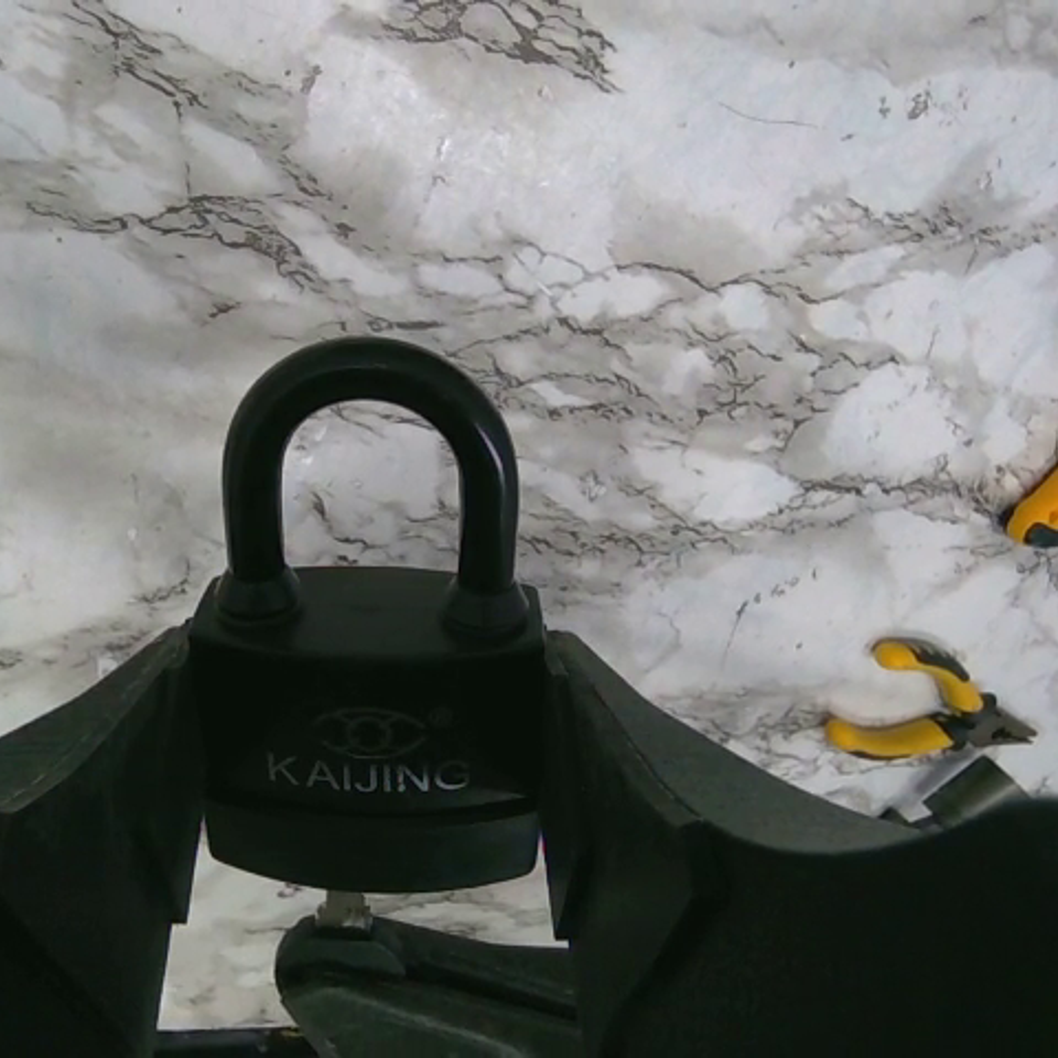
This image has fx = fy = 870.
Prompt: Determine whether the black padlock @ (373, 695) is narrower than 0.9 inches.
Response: no

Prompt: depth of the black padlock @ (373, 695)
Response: about 4.9 inches

